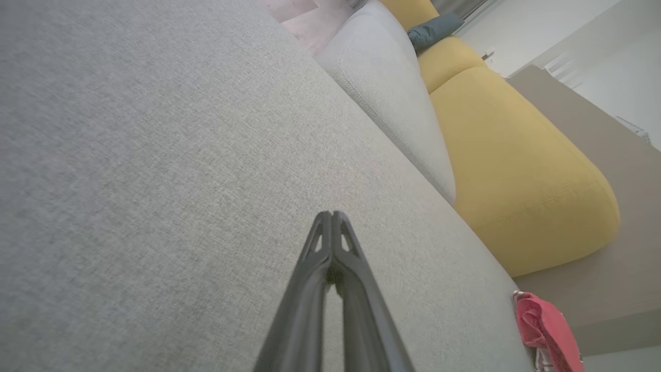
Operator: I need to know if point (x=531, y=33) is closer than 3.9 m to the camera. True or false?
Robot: true
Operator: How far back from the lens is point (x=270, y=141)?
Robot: Somewhere near 213 mm.
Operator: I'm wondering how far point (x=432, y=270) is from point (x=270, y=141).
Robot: Just about 234 mm.
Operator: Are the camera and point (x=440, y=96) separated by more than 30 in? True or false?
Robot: true
